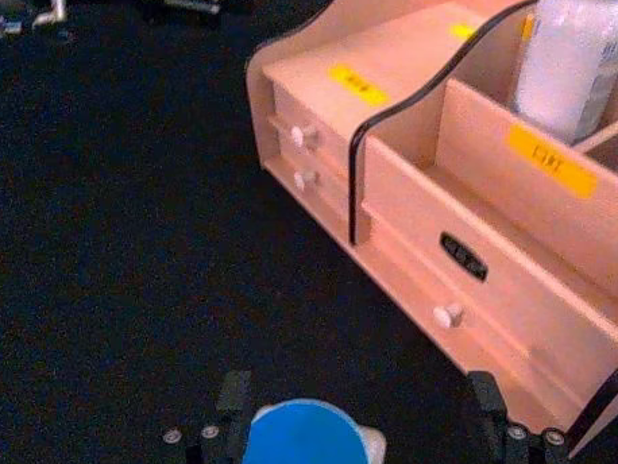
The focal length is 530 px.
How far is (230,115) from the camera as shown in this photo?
1.499 feet

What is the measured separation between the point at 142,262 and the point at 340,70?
0.582ft

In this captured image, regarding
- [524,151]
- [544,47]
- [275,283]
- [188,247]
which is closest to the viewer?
[544,47]

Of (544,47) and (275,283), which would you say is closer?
(544,47)

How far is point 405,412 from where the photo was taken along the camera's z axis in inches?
10.60

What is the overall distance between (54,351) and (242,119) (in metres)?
0.235

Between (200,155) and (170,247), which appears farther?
(200,155)

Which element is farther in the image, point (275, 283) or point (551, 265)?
point (275, 283)

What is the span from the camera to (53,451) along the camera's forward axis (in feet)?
0.876

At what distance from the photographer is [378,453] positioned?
0.727 feet

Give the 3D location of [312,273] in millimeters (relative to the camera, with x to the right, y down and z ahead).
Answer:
(2, 26, 334)

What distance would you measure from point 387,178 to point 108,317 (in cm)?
18.3

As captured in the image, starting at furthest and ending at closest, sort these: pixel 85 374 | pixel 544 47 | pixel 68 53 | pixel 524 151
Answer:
pixel 68 53 → pixel 85 374 → pixel 524 151 → pixel 544 47

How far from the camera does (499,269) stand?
22.9 cm

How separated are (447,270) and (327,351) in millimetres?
81

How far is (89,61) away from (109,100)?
82 millimetres

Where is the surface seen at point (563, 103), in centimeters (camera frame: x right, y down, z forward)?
(12.1, -6.2, 24.6)

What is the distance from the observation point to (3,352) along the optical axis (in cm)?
30.7

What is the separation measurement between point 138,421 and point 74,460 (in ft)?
0.107

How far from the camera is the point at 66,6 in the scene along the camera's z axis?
35.1 centimetres

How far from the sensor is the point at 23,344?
31.0 centimetres

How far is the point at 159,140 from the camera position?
43.5cm

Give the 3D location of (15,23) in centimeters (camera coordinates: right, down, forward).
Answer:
(-21.2, -15.1, 38.9)
